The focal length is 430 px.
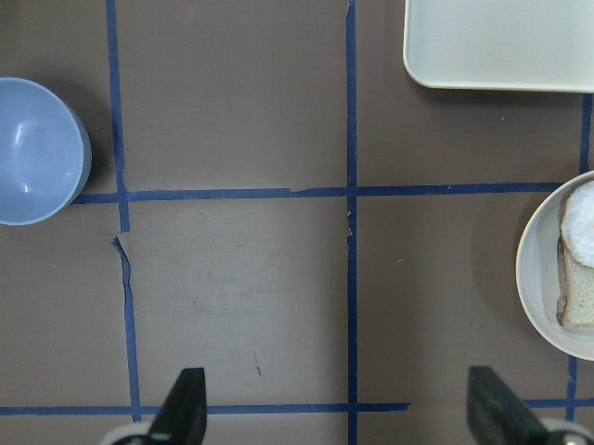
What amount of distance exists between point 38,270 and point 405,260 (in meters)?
0.39

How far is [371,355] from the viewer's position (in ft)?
1.53

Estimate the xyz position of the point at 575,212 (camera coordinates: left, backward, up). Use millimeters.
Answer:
(-272, -423, 11)

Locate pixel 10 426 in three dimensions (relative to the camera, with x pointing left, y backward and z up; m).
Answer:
(0.324, -0.479, -0.227)

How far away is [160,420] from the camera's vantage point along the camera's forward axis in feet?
0.37

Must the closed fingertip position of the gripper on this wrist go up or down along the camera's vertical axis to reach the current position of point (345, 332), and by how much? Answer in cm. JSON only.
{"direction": "down", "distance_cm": 5.9}

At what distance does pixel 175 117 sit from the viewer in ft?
1.44

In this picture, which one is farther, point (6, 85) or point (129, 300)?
point (129, 300)

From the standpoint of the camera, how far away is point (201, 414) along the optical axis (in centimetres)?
14.1

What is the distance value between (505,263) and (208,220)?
31.7cm

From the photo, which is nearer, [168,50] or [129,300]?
[168,50]

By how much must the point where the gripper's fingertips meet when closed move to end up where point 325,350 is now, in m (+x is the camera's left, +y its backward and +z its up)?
(-0.016, -0.307, -0.080)

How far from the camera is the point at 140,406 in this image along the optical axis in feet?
1.56

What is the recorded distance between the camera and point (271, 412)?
47.5 centimetres

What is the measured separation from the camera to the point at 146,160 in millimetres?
445

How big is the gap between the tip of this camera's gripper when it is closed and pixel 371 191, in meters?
0.31

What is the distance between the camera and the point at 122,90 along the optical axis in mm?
437

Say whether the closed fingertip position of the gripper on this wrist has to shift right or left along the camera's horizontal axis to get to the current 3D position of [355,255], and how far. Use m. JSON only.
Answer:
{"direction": "right", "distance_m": 0.047}

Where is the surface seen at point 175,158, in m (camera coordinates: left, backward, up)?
(0.128, -0.445, 0.069)

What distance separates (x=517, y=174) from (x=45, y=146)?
0.48 m

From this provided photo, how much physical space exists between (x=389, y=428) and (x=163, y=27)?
1.598ft

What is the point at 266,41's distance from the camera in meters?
0.43

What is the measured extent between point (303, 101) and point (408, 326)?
0.26 meters

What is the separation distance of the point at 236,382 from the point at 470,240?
11.58 inches

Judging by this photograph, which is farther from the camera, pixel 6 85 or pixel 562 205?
pixel 562 205
